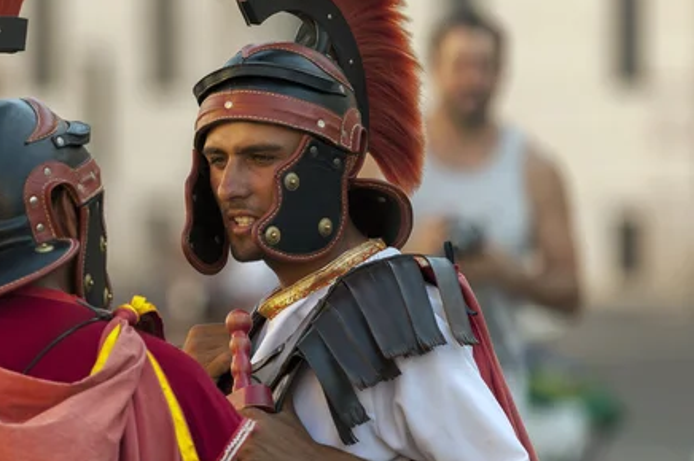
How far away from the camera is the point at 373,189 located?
29.8 ft

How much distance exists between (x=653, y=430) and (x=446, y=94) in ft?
49.2

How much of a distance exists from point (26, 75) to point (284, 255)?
167ft

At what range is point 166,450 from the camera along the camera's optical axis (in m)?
8.00

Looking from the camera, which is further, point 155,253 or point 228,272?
point 155,253

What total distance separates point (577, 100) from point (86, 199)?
46.4 m

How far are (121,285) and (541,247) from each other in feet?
125

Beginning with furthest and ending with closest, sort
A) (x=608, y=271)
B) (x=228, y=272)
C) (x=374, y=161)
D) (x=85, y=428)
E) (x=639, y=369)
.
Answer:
(x=608, y=271), (x=639, y=369), (x=228, y=272), (x=374, y=161), (x=85, y=428)

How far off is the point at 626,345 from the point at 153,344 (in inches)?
1421

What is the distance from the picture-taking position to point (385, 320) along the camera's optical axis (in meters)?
8.62

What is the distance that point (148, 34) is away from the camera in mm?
58736

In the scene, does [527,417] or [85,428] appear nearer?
[85,428]

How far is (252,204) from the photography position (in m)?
8.80

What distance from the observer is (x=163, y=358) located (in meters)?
8.21

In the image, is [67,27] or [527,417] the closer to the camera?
[527,417]

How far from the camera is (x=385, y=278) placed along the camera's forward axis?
28.7 ft

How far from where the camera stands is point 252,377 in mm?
8876

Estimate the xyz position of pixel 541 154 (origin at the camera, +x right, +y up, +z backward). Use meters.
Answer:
(0.71, 0.27, -15.09)

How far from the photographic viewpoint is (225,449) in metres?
8.11

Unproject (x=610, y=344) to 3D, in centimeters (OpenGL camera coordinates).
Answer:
(281, -121, -4446)

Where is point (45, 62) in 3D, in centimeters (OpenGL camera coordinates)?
(-430, 239, -5936)

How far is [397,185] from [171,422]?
1479 millimetres

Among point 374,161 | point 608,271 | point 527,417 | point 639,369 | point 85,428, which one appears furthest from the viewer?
point 608,271
